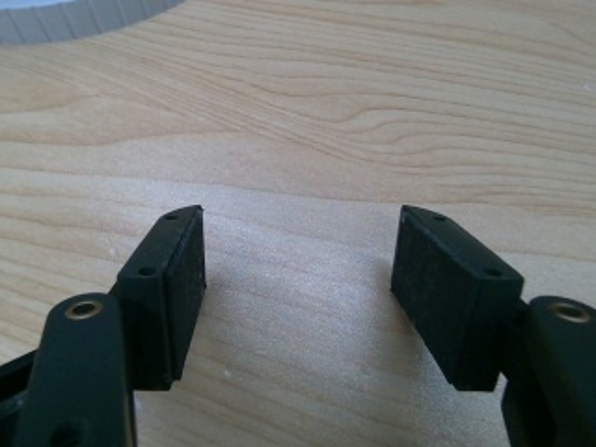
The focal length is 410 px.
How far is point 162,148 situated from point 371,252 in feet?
0.246

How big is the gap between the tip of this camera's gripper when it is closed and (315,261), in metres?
0.006

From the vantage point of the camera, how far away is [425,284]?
0.083 metres

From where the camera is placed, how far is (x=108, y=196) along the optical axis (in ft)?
0.397

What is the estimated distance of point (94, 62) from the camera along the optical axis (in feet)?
0.497

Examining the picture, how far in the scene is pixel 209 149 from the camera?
0.431ft

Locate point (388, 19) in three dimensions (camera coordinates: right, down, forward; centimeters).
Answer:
(3.7, -8.4, 16.9)

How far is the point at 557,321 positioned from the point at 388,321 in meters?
0.046

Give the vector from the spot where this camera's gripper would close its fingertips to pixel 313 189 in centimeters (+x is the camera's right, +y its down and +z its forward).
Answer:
(0.4, -1.7, 1.3)

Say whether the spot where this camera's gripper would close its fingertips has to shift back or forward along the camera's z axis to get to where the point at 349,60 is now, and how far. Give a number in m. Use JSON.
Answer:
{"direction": "forward", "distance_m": 0.043}

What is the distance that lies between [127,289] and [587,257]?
120mm

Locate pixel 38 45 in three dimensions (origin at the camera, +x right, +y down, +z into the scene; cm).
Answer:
(-10.6, -7.3, 15.6)

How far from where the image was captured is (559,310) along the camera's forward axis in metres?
0.067

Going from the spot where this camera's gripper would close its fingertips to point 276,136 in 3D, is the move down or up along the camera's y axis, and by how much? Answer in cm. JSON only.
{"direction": "up", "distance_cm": 3.5}

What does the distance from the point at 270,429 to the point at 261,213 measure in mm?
58

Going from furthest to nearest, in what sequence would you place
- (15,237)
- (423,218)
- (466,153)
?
(466,153) → (15,237) → (423,218)

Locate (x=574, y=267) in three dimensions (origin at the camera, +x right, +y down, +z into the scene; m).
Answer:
(0.075, 0.012, 0.115)

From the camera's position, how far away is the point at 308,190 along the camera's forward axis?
125mm

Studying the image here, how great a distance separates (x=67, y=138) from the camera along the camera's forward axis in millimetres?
132

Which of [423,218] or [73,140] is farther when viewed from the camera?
[73,140]

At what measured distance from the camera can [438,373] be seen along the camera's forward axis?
10.0 centimetres

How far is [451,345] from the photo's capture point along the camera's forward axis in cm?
7.4

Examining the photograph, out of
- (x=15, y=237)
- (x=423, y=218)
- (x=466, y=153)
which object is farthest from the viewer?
(x=466, y=153)

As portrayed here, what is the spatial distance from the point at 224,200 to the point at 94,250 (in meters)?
0.040

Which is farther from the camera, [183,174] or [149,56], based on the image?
[149,56]

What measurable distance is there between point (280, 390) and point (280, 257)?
0.114 ft

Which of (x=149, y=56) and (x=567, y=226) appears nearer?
(x=567, y=226)
